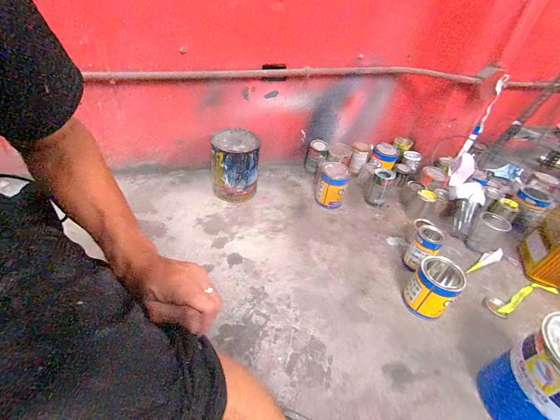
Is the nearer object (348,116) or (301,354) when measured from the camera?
(301,354)

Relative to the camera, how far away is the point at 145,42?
0.803 m

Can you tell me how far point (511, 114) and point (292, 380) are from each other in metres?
1.537

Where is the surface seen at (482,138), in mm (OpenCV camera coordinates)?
(1006, -354, 1394)

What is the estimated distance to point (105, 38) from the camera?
0.761 m

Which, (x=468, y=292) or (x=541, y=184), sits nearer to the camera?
(x=468, y=292)

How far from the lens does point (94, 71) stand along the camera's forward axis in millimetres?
785

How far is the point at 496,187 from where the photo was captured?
104.9 cm

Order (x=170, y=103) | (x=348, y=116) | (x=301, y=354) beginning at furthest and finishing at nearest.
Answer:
(x=348, y=116) → (x=170, y=103) → (x=301, y=354)

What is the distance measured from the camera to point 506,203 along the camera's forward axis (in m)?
0.972

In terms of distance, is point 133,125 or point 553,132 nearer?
point 133,125

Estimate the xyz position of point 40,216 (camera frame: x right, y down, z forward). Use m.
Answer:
(-0.320, 0.009, 0.376)

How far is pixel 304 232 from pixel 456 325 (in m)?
0.477

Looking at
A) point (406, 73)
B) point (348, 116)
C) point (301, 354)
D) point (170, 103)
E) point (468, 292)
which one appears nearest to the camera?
point (301, 354)

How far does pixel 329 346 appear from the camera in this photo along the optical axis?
0.642 metres

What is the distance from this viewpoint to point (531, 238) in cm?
94.2

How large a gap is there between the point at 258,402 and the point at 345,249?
2.031 ft

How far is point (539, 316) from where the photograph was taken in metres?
0.733

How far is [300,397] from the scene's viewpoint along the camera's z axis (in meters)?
0.555

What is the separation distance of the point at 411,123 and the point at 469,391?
3.148ft

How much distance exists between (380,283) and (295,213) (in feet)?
1.180

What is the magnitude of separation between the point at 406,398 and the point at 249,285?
0.421 metres

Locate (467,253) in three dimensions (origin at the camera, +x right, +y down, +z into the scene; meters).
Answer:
(0.606, 0.140, 0.906)
